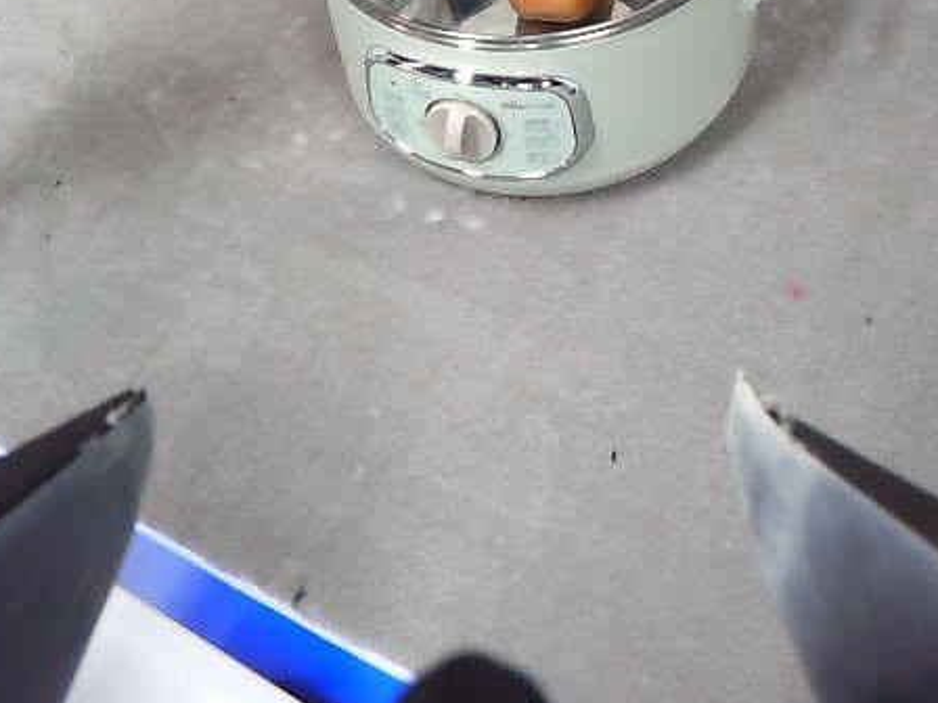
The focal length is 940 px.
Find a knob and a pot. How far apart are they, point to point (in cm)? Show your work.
Knob: at (467, 134), depth ≈ 47.0 cm
Pot: at (499, 103), depth ≈ 45.3 cm
Difference in the image plane ≈ 2.0 cm
Depth difference = 47.0 - 45.3 = 1.7 cm
Straight-line distance = sqrt(difference in the image plane^2 + depth difference^2) = sqrt(2.0^2 + 1.7^2) = 2.6 cm
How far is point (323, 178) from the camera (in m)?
0.576
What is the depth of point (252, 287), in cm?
53.9
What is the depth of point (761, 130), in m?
0.550
